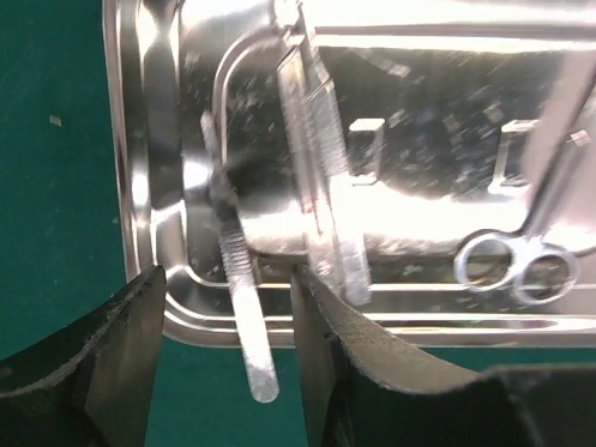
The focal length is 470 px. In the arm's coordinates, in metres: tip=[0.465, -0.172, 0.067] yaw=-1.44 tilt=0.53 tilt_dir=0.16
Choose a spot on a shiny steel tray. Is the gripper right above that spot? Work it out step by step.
Shiny steel tray: pixel (467, 40)
Going straight down, the gripper lands at: (235, 221)
Error right in the image ≈ 0.085 m
Error up in the image ≈ 0.071 m
Image right, in the arm's axes = (cos(yaw), sin(yaw)) = (cos(-1.44), sin(-1.44)) = (0.130, -0.991)
Image up, in the arm's axes = (-sin(yaw), cos(yaw)) = (0.991, 0.130)
Move = error right × image right + error up × image up = 0.085 × (0.130, -0.991) + 0.071 × (0.991, 0.130) = (0.081, -0.075) m
New position = tip + move = (0.465, -0.172) + (0.081, -0.075) = (0.546, -0.247) m
Length of the move = √(0.081² + (-0.075)²) = 0.110 m
Lined up (within 0.02 m)? 0.110 ≥ 0.02, so no
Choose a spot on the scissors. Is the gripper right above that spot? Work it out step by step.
Scissors: pixel (525, 247)
Going straight down, the gripper lands at: (235, 221)
Error right in the image ≈ 0.122 m
Error up in the image ≈ -0.012 m
Image right, in the arm's axes = (cos(yaw), sin(yaw)) = (cos(-1.44), sin(-1.44)) = (0.130, -0.991)
Image up, in the arm's axes = (-sin(yaw), cos(yaw)) = (0.991, 0.130)
Move = error right × image right + error up × image up = 0.122 × (0.130, -0.991) + (-0.012) × (0.991, 0.130) = (0.004, -0.122) m
New position = tip + move = (0.465, -0.172) + (0.004, -0.122) = (0.469, -0.294) m
Length of the move = √(0.004² + (-0.122)²) = 0.122 m
Lined up (within 0.02 m)? 0.122 ≥ 0.02, so no
